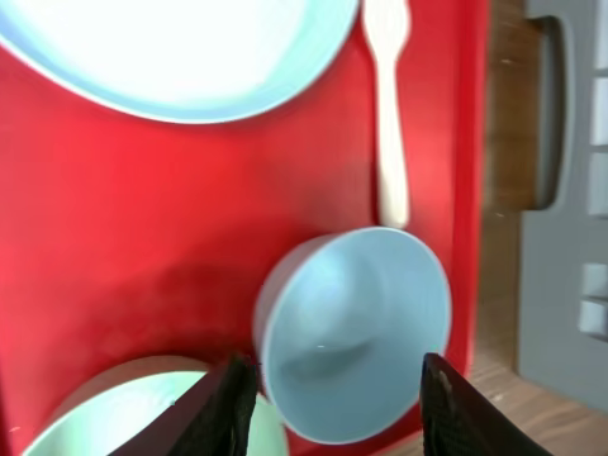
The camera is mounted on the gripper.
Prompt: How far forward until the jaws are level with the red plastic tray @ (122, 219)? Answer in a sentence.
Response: Measured along the approach axis, the fingertips are short of the red plastic tray @ (122, 219) by 4.1 in.

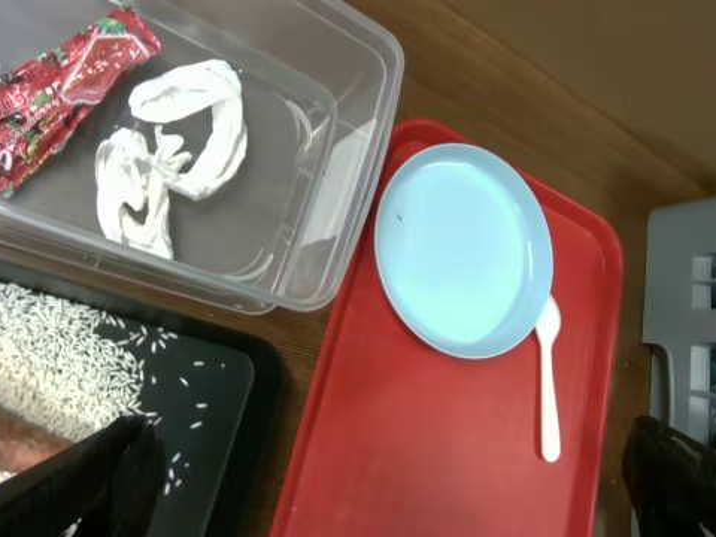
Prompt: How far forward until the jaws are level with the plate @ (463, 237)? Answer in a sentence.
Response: Measured along the approach axis, the fingertips are short of the plate @ (463, 237) by 12.9 in.

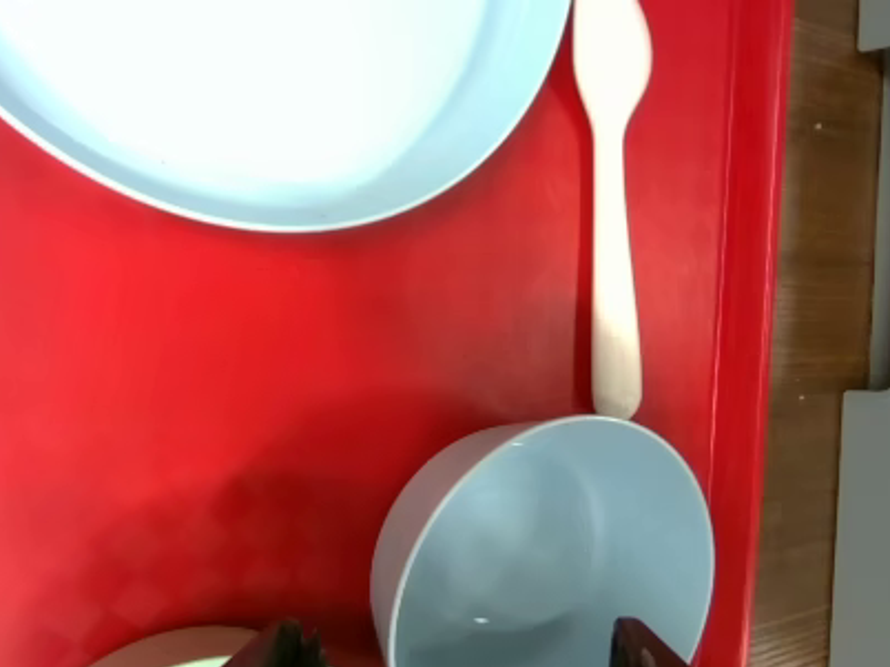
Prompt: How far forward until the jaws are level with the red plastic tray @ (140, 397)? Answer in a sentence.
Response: Measured along the approach axis, the fingertips are short of the red plastic tray @ (140, 397) by 4.2 in.

